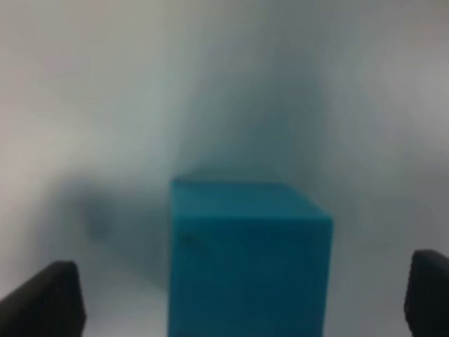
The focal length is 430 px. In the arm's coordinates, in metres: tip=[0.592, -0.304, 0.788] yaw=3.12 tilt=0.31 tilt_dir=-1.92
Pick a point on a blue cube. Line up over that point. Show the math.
Blue cube: at (249, 257)
Going straight down, the gripper lands at: (234, 275)
Gap right in the image ~ 0.001 m
Gap up in the image ~ 0.011 m
Image right, in the arm's axes = (cos(yaw), sin(yaw)) = (cos(3.12), sin(3.12)) = (-1.000, 0.022)
Image up, in the arm's axes = (-sin(yaw), cos(yaw)) = (-0.022, -1.000)
Move = gap right * image right + gap up * image up = 0.001 * (-1.000, 0.022) + 0.011 * (-0.022, -1.000) = (-0.001, -0.011) m
Target = tip + move = (0.592, -0.304) + (-0.001, -0.011) = (0.591, -0.315) m
Distance to move = sqrt((-0.001)**2 + (-0.011)**2) = 0.011 m
Lined up already (within 0.02 m)? 0.011 < 0.02, so yes
